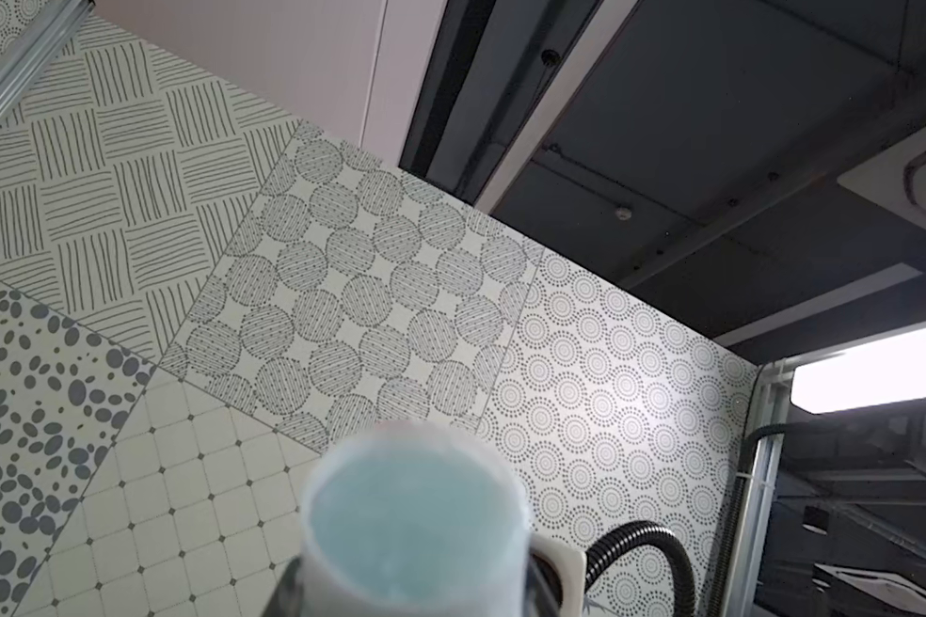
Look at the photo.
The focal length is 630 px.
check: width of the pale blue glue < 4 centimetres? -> Yes
